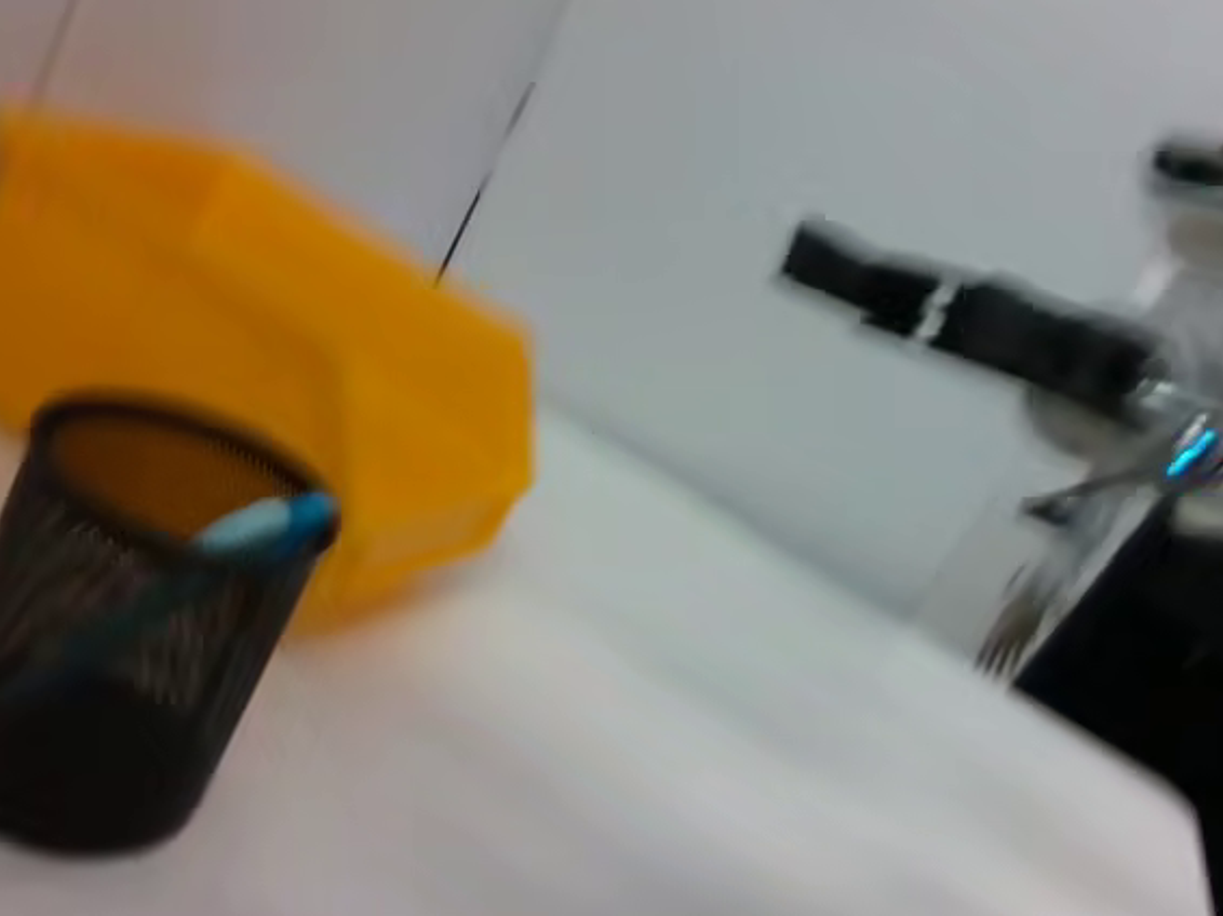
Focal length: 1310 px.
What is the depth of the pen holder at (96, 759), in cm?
36.6
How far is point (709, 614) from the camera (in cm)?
72.5
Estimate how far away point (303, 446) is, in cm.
48.4
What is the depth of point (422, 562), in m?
0.553
